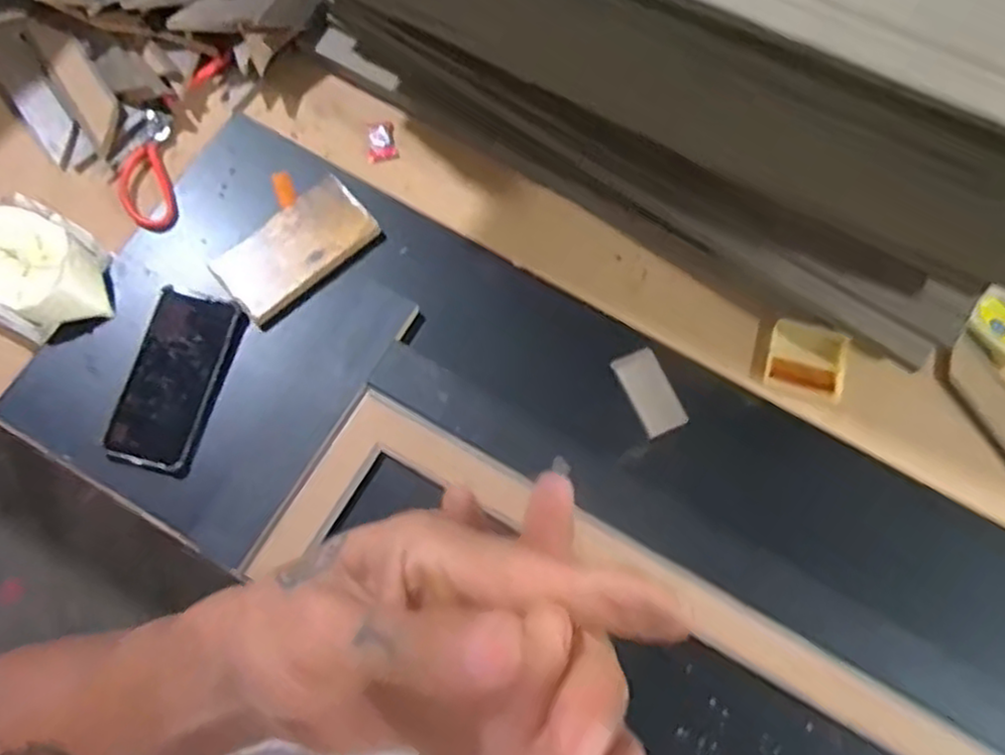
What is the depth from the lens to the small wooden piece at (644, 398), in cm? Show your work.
Edge pixels: (629, 353), (670, 431)
True size across the view ≈ 8.2 cm
Apparent size = sqrt((670 - 629)^2 + (431 - 353)^2) = 88 px
Focal length ≈ 730 px
Distance from the camera = focal length * true size / apparent size = 730 * 8.2 / 88 = 68.0 cm
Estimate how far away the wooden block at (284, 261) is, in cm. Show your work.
Edge pixels: (232, 298), (358, 200)
True size across the view ≈ 15.5 cm
Apparent size = sqrt((358 - 232)^2 + (298 - 200)^2) = 160 px
Distance from the camera = focal length * true size / apparent size = 730 * 15.5 / 160 = 70.7 cm
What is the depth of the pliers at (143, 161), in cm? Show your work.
Edge pixels: (146, 108), (155, 232)
True size across the view ≈ 12.6 cm
Apparent size = sqrt((155 - 146)^2 + (232 - 108)^2) = 124 px
Distance from the camera = focal length * true size / apparent size = 730 * 12.6 / 124 = 74.2 cm
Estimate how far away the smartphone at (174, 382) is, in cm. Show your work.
Edge pixels: (208, 299), (141, 467)
True size across the view ≈ 16.4 cm
Apparent size = sqrt((208 - 141)^2 + (467 - 299)^2) = 181 px
Distance from the camera = focal length * true size / apparent size = 730 * 16.4 / 181 = 66.1 cm
